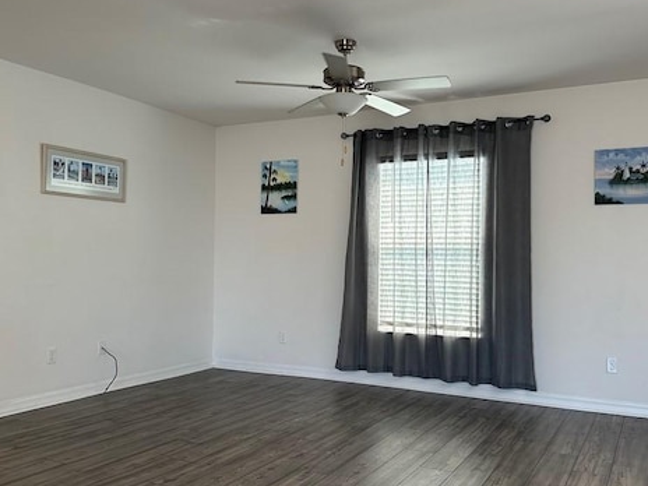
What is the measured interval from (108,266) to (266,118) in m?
2.15

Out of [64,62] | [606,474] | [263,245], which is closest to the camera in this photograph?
[606,474]

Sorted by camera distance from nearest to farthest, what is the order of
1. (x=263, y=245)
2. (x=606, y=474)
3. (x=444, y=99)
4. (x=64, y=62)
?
(x=606, y=474) → (x=64, y=62) → (x=444, y=99) → (x=263, y=245)

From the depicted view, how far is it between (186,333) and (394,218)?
2487 millimetres

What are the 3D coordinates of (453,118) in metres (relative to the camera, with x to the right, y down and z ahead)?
(1.17, -1.13, 5.25)

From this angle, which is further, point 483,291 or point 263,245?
point 263,245

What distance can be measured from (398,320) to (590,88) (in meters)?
2.54

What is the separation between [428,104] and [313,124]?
1.23m

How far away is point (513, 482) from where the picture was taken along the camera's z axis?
10.3 feet

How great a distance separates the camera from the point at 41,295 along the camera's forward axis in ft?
15.2

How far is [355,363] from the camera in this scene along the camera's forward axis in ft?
18.0

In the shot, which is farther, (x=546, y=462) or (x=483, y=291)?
(x=483, y=291)

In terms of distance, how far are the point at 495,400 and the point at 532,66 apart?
2733mm

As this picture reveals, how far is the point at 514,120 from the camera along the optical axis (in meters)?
4.91

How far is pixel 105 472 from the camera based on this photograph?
10.6 ft

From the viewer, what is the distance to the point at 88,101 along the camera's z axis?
5.02 m

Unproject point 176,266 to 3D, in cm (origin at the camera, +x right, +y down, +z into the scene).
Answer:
(-151, 24, 598)

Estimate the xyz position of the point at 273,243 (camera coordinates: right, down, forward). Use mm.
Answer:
(-538, 9, 6169)

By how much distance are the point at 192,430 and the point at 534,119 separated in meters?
3.66

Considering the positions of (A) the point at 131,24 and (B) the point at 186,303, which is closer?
(A) the point at 131,24

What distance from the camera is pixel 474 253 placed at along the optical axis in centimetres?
503

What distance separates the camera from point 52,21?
3605mm

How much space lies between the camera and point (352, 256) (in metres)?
5.50
